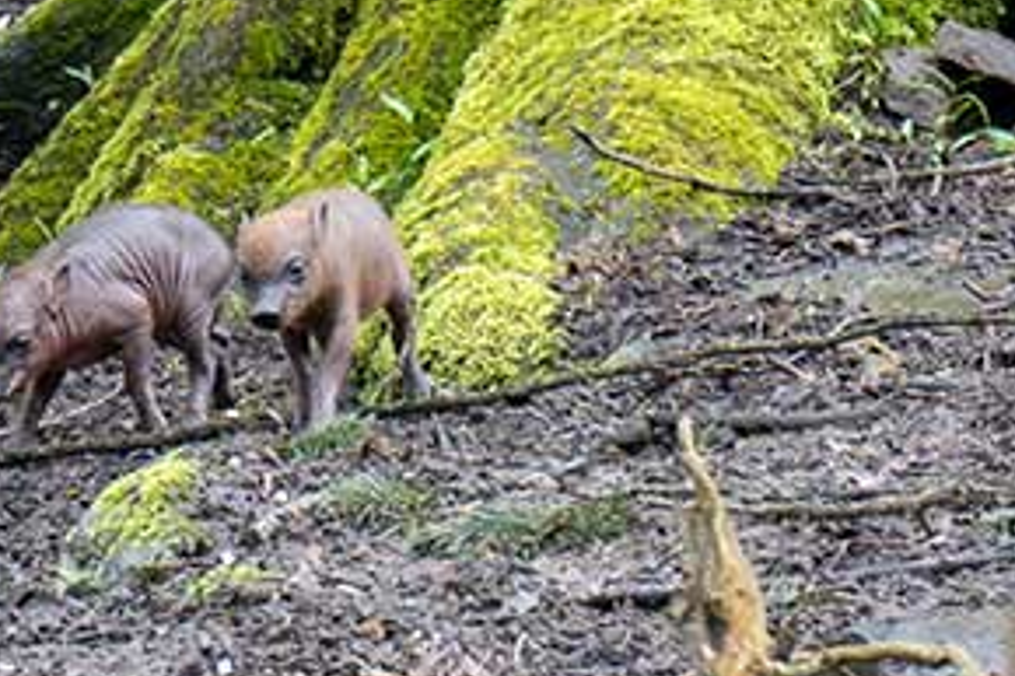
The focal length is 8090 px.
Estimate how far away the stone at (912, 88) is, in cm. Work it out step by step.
Edges: (918, 46), (918, 127)
True size: about 13.8 cm
Size in the image = 127 - 46 = 81 px
Distance from the camera = focal length * true size / size in the image = 8090 * 13.8 / 81 = 1378.3 cm
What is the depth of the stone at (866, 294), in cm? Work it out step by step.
Edges: (747, 298), (977, 294)
True size: about 35.5 cm
Size in the image = sqrt((977 - 747)^2 + (298 - 294)^2) = 230 px
Distance from the camera = focal length * true size / size in the image = 8090 * 35.5 / 230 = 1248.7 cm
